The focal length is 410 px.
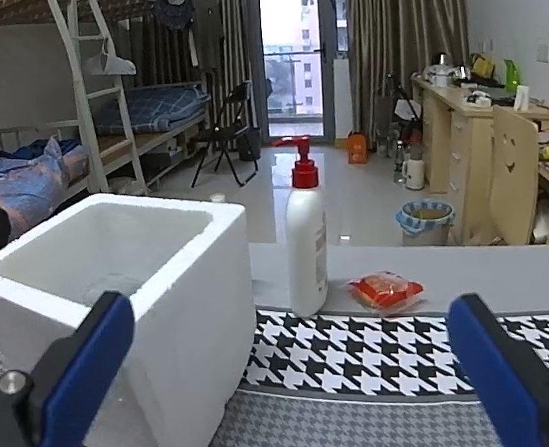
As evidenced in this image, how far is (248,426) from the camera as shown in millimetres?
318

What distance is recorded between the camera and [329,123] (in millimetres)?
3951

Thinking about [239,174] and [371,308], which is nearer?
[371,308]

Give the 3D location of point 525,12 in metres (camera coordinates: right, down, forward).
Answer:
(1.503, -1.227, 1.847)

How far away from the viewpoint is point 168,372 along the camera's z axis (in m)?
0.237

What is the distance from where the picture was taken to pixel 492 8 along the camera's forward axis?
237.6 cm

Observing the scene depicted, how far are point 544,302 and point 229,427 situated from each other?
382 millimetres

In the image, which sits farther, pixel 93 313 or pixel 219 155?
pixel 219 155

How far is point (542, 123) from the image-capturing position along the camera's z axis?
1516 millimetres

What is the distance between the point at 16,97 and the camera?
2.459m

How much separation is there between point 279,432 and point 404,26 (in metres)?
3.711

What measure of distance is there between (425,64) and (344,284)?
3.491 meters

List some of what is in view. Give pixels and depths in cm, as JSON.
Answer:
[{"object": "grey counter", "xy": [488, 262], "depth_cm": 50.9}, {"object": "houndstooth mat", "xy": [356, 428], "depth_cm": 30.6}]

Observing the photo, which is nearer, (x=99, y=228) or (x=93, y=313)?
(x=93, y=313)

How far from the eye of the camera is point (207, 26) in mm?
3362

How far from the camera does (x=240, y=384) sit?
14.33 inches

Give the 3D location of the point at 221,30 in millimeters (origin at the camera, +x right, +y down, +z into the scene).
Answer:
(-516, -1811, 3536)

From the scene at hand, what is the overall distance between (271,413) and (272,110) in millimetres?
3953
